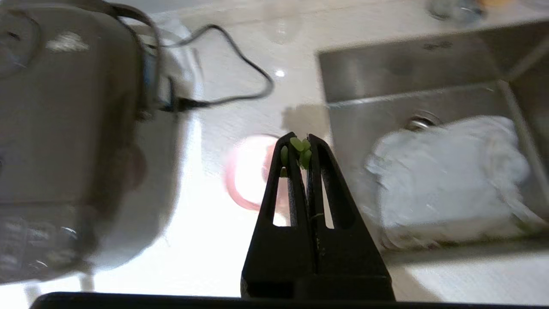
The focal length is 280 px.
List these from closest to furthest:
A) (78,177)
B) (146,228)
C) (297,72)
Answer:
(78,177)
(146,228)
(297,72)

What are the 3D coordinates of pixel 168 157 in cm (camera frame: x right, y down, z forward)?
(-17.8, 0.9, 46.9)

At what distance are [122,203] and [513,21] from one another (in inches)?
28.78

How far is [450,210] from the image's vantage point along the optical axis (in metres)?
0.607

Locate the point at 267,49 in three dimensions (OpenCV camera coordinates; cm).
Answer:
(-1.1, -20.0, 53.9)

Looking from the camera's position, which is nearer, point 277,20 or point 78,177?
point 78,177

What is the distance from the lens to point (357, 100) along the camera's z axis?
72.3 cm

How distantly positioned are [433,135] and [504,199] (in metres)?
0.201

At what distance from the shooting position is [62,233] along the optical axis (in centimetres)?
26.7

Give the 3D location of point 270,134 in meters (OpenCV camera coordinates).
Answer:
(-0.006, -0.030, 0.469)

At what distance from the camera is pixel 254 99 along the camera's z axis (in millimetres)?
508

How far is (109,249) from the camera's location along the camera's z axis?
0.307 metres

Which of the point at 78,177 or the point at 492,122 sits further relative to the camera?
the point at 492,122

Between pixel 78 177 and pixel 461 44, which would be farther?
pixel 461 44

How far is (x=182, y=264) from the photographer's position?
1.403 ft

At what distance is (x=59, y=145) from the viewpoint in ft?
0.941

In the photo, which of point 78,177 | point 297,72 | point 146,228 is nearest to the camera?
point 78,177

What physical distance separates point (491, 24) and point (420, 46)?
12.3 centimetres

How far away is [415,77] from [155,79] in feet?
1.925

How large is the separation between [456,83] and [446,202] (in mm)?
314

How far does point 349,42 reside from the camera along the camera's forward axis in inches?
21.06

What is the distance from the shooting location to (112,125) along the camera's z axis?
12.38 inches

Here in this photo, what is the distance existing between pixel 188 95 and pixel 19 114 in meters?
0.255
